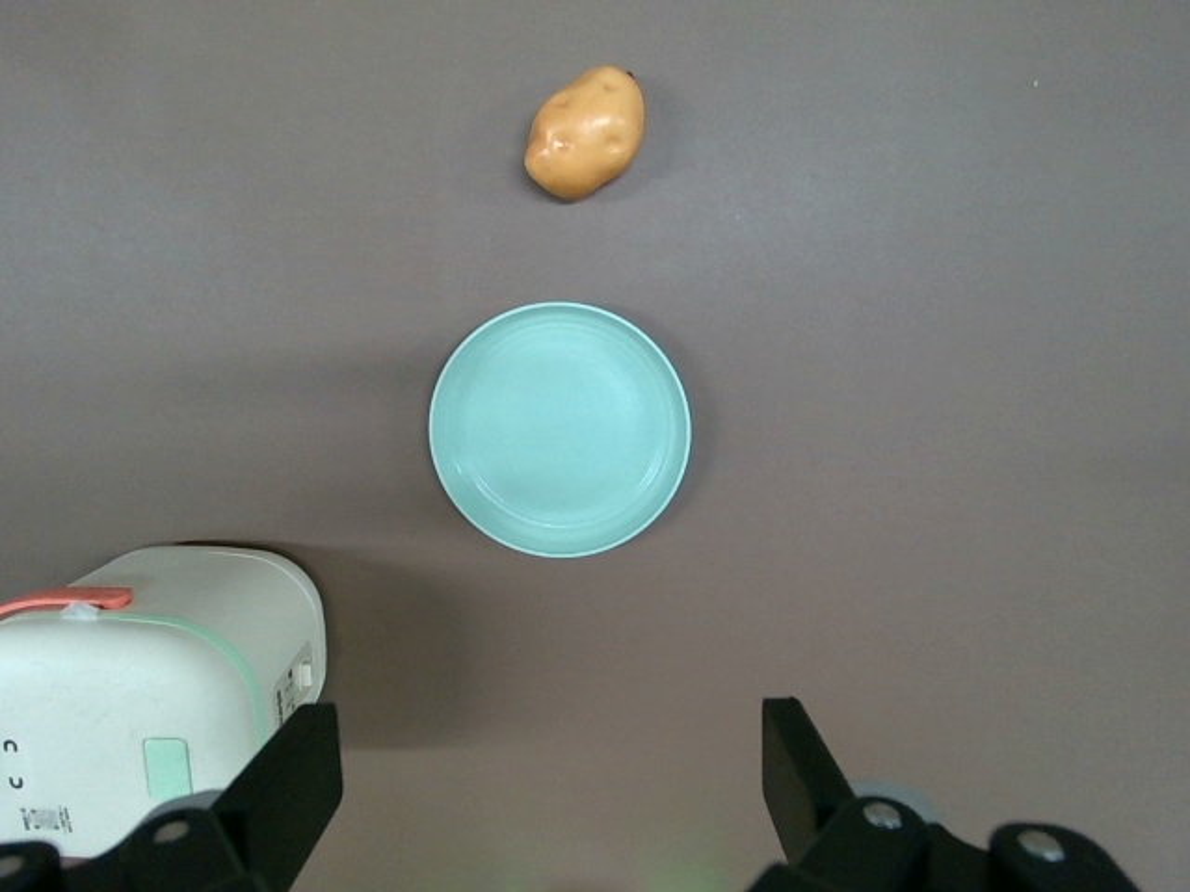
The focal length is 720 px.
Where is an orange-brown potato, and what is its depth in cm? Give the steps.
Location: (586, 134)
Opposite edges: (529, 175), (642, 94)
Apparent span = √((642 - 529)² + (175 - 94)²) = 139 px
Actual span ≈ 9.4 cm
Depth = focal length · actual span / apparent span = 720 · 9.4 / 139 = 48.7 cm
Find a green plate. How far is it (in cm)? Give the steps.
Location: (560, 428)
Opposite edges: (467, 337), (651, 521)
Apparent span = √((651 - 467)² + (521 - 337)²) = 260 px
Actual span ≈ 20.3 cm
Depth = focal length · actual span / apparent span = 720 · 20.3 / 260 = 56.2 cm
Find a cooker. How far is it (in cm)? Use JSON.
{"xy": [149, 690], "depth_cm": 42.7}
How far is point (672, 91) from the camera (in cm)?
51.7
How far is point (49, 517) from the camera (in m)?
0.595
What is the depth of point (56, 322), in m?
0.559
